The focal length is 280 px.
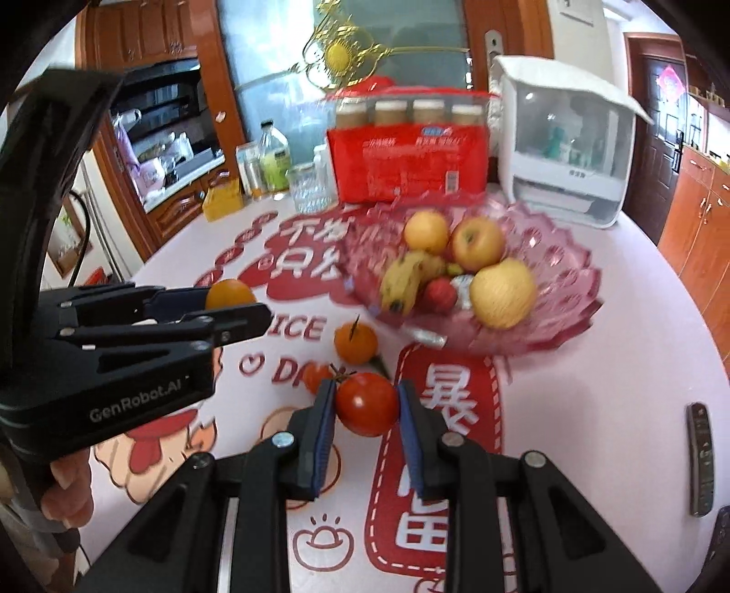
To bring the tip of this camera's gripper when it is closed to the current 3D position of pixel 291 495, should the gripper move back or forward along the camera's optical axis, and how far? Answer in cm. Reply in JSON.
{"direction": "back", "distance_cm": 6.2}

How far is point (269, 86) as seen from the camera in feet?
1.675

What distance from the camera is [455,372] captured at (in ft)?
0.783

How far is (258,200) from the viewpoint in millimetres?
641

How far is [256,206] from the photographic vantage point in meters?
0.610

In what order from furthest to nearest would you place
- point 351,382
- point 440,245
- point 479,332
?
point 440,245 > point 479,332 > point 351,382

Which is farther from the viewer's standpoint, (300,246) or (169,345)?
(300,246)

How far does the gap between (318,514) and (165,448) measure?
0.174 meters

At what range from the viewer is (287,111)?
22.04 inches

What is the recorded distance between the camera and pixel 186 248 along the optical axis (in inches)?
20.51

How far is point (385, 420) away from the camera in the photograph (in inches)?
4.22

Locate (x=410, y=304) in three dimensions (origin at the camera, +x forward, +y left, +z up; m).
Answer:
(0.215, -0.035, 0.007)

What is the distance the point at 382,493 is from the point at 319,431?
5.10 inches

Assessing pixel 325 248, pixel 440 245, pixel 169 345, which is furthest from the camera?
pixel 325 248

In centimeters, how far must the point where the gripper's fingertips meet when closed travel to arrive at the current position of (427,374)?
12.6

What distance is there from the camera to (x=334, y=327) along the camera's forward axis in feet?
0.971

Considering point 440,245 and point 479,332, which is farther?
point 440,245

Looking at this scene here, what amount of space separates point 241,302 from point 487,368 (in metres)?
0.209

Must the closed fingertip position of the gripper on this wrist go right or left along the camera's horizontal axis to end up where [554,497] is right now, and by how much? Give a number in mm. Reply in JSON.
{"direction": "right", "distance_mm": 52}

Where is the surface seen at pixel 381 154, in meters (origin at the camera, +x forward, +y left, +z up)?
(0.425, -0.027, 0.274)

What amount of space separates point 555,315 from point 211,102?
90.4 centimetres

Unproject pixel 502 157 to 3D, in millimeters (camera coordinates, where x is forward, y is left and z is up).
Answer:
(422, -257, 297)

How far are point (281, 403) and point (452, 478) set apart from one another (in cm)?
20.2

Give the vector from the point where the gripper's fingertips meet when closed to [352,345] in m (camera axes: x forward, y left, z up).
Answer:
(0.108, 0.013, 0.010)

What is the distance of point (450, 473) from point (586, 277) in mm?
259

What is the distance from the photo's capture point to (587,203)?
0.367 meters

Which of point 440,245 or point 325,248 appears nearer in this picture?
point 440,245
